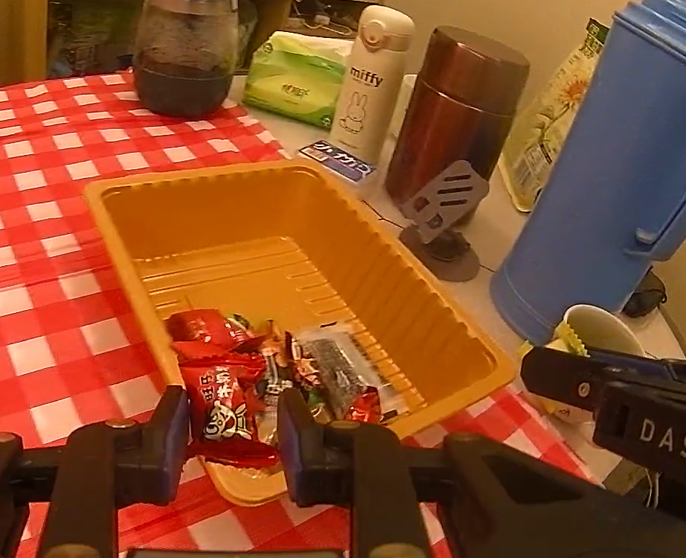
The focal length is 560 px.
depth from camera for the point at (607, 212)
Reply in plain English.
416 millimeters.
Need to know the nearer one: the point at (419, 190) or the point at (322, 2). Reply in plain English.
The point at (419, 190) is nearer the lens.
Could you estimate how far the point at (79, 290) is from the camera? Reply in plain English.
About 384 millimeters.
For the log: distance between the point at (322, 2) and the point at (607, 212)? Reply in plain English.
Approximately 1172 millimeters.
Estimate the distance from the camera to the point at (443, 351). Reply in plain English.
394 millimeters, roughly.
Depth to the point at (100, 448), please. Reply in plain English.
The camera is 86 millimeters from the point at (100, 448).
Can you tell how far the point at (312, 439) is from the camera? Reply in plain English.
Looks like 105 millimeters.
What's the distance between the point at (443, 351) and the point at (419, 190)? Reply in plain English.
The distance is about 245 millimeters.
